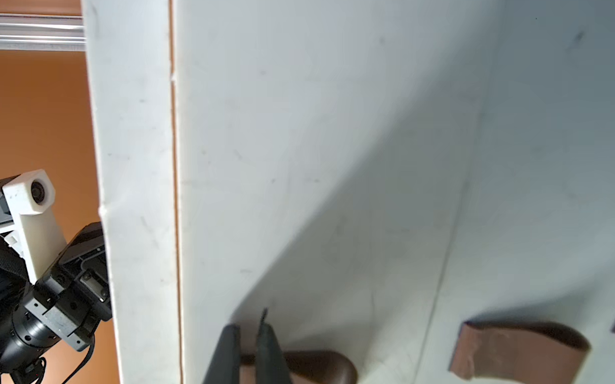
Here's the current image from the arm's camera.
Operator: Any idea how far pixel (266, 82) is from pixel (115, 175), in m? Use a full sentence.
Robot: As the crow flies, pixel (266, 82) to pixel (115, 175) is 0.041 m.
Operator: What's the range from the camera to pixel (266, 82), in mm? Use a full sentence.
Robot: From the viewpoint of this photo, pixel (266, 82) is 71 mm away.
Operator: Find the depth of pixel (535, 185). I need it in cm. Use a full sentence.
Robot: The distance between the lens and pixel (535, 185) is 10.0 cm.
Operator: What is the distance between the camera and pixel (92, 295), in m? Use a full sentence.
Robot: In camera coordinates, pixel (92, 295) has a depth of 0.281 m.
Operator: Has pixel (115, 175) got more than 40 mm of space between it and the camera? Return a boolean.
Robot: true
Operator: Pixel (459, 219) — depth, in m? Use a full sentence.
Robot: Along the camera's viewing axis, pixel (459, 219) is 0.100 m out.
